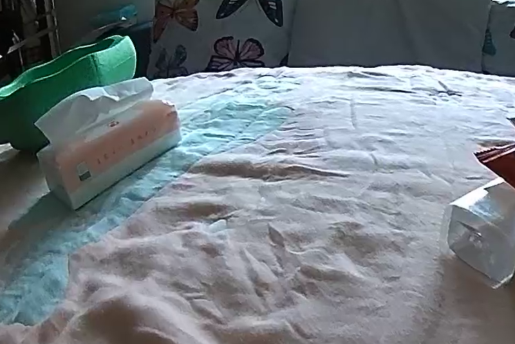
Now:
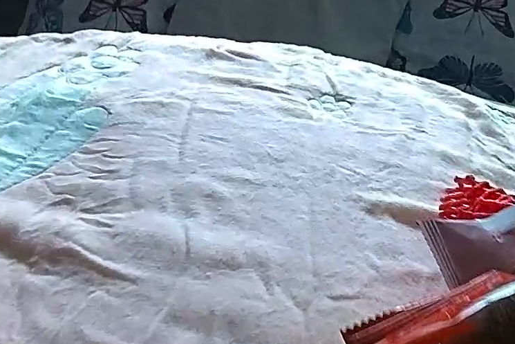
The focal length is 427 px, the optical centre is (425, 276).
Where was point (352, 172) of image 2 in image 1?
[468, 127]
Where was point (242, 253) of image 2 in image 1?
[409, 162]
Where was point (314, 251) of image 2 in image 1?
[452, 160]
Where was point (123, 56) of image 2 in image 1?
[282, 81]
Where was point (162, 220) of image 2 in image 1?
[354, 152]
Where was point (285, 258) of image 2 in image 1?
[435, 163]
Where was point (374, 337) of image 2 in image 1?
[490, 154]
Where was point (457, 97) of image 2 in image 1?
out of view
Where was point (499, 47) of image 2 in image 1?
out of view
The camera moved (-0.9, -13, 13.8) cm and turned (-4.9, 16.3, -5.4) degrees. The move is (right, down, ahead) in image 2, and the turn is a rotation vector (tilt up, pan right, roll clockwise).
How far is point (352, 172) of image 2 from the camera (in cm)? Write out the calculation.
In image 1: (468, 127)
Lens distortion: too large to triangulate
Depth ≈ 30.2 cm
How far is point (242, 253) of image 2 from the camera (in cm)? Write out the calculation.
In image 1: (409, 162)
Lens distortion: too large to triangulate
Depth ≈ 21.8 cm
